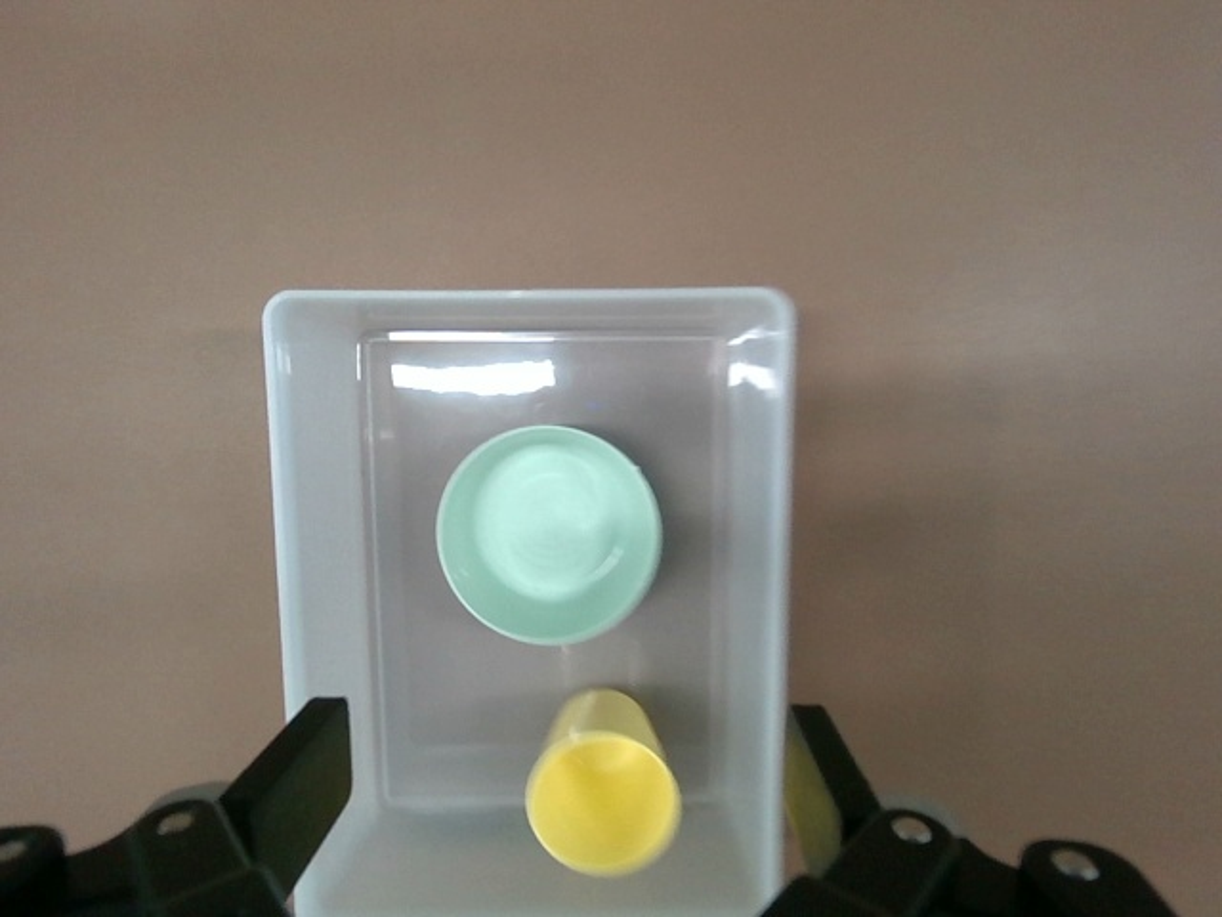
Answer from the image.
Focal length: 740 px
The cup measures 7.5 centimetres across.
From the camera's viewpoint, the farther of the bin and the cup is the cup.
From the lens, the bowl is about 45.2 centimetres away.
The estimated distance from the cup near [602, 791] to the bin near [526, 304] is 27.6 centimetres.
